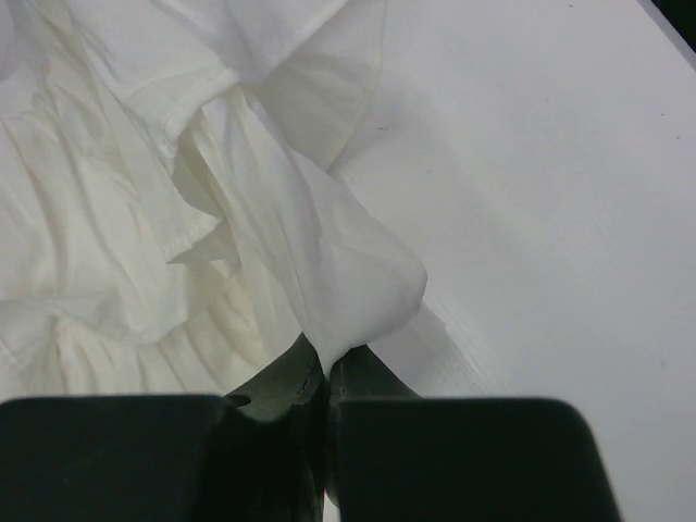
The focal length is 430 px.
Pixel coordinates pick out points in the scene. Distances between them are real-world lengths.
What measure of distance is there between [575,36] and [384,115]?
0.470 feet

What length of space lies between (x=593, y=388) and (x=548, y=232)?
0.104m

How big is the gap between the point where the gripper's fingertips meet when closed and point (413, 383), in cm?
15.4

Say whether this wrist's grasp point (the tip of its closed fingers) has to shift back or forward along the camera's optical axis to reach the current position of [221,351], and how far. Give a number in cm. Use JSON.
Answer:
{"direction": "forward", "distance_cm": 12.4}

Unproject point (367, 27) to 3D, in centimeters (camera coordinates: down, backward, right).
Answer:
(-15.6, -29.2, 1.0)

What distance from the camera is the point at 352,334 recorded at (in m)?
0.116

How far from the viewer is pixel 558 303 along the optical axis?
0.920 ft

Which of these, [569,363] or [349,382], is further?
[569,363]

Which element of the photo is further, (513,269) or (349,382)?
(513,269)

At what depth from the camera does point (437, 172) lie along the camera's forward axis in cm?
29.4

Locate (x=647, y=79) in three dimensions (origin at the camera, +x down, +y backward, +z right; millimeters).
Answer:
(-122, -294, 202)

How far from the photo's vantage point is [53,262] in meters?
0.293

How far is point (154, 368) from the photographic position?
27.5cm

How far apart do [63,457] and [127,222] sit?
290 millimetres

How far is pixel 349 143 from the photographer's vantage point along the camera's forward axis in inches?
11.78

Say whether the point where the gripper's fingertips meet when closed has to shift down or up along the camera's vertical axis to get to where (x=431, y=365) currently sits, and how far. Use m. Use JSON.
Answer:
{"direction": "down", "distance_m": 0.051}

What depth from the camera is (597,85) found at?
29.4 cm

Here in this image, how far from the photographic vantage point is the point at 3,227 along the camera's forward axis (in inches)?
11.47

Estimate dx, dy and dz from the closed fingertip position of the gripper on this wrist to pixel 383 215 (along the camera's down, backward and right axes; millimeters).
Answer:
(-49, -144, 26)

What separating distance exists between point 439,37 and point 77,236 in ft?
0.946

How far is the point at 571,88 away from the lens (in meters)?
0.295

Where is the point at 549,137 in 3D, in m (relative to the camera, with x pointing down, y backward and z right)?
(-0.082, -0.292, 0.134)

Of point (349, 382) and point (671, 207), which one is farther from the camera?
point (671, 207)

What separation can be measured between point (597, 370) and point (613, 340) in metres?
0.022

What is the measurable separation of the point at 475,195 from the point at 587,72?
4.56 inches
